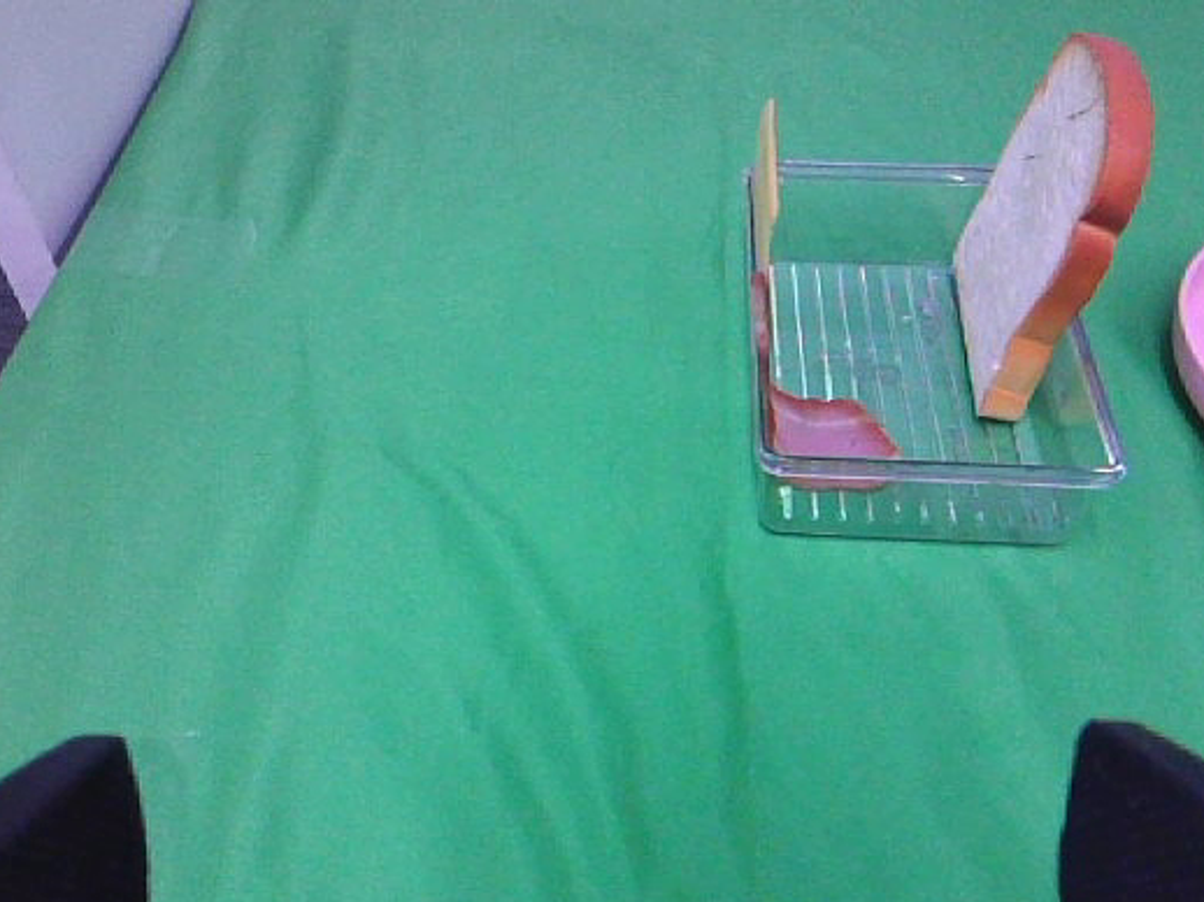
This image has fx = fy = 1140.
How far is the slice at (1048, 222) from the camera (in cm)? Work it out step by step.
Physical span ~ 13.8 cm
Edge pixels: (972, 376), (1133, 54)
Span in the image = sqrt((1133 - 972)**2 + (376 - 54)**2) = 360 px
Distance = focal length * physical span / span in the image = 1140 * 13.8 / 360 = 43.7 cm
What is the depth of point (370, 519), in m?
0.461
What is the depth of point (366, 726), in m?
0.401
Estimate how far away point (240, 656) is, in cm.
41.9
